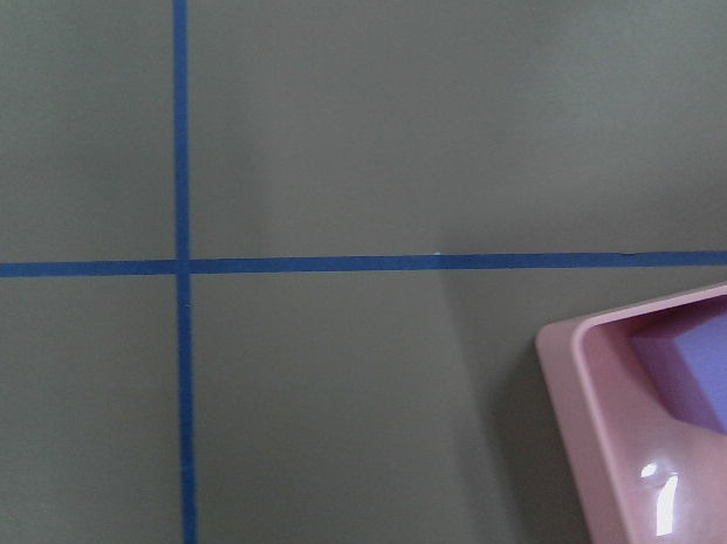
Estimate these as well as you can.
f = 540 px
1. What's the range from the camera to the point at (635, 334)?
365 millimeters
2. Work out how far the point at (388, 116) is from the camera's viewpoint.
381 millimeters
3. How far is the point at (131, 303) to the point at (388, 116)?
222 millimeters
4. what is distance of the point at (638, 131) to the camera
375 millimeters
